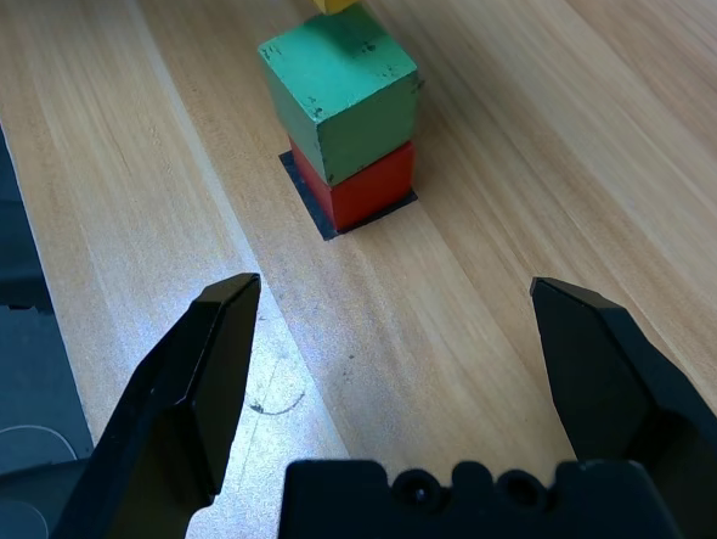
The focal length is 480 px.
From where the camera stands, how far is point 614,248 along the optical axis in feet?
0.71

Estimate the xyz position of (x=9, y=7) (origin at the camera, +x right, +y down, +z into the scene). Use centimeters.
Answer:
(-21.3, -15.9, 28.8)

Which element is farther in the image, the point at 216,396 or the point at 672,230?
the point at 672,230

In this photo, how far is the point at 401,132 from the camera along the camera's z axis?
18.4 centimetres

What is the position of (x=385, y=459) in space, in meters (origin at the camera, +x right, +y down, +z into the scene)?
(0.011, 0.073, 0.186)

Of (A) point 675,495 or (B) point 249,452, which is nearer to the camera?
(A) point 675,495

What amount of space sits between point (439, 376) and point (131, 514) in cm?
14.7

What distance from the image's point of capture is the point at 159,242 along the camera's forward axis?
226 mm

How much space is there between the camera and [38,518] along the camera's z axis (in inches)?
10.86

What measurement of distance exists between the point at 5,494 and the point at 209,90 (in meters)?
0.27

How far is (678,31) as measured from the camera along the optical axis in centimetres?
26.4

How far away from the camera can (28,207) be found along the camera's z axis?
0.771ft

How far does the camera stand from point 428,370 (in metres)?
0.20

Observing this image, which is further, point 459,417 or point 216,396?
point 459,417

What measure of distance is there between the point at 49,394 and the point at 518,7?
1.06 metres

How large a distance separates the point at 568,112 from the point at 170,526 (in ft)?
0.82

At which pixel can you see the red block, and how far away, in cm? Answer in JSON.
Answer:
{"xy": [365, 187], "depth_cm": 20.3}

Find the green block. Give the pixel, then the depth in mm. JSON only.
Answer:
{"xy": [339, 89], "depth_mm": 158}

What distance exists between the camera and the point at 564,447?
0.607ft
